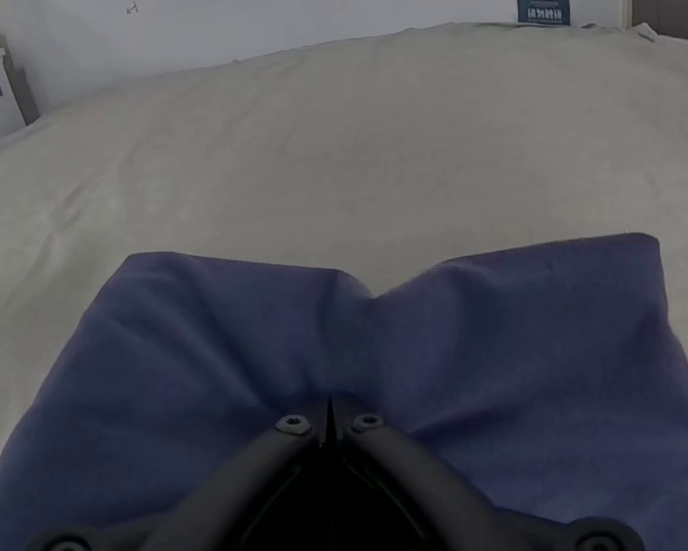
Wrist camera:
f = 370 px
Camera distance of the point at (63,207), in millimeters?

290 mm

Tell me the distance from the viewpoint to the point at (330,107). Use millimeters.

363 mm

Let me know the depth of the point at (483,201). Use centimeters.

20.6 cm

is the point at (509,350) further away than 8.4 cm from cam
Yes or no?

yes

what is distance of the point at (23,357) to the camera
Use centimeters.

16.1 cm

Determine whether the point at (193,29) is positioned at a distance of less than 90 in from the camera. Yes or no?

yes

